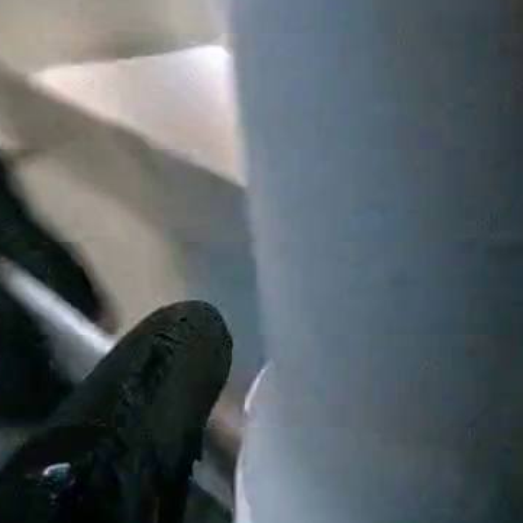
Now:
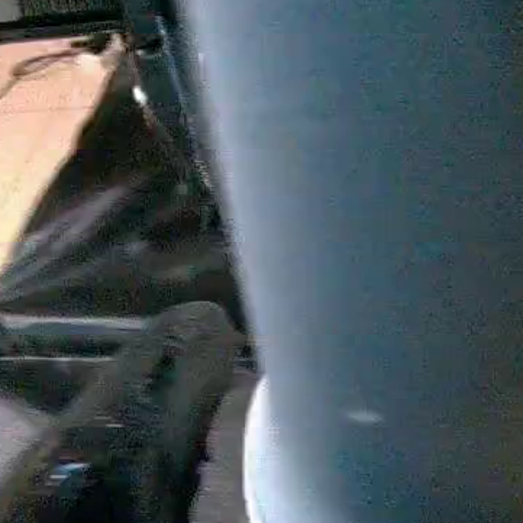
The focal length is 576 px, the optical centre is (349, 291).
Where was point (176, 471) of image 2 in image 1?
on the gripper
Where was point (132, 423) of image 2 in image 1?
on the gripper
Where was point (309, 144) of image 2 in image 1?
moved
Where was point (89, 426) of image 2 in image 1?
on the gripper
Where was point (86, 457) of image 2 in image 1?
on the gripper
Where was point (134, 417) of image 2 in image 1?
on the gripper
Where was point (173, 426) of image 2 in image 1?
on the gripper
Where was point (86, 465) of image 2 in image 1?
on the gripper
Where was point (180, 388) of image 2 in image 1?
on the gripper
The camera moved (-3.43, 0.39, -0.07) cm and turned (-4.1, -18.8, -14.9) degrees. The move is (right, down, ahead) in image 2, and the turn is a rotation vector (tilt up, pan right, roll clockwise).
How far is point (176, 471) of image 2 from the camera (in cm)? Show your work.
Same point in image 1: it moves with the camera, so can't triangulate
Estimated depth ≈ 7.7 cm
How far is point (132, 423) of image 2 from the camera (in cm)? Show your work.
Same point in image 1: it moves with the camera, so can't triangulate
Estimated depth ≈ 7.4 cm
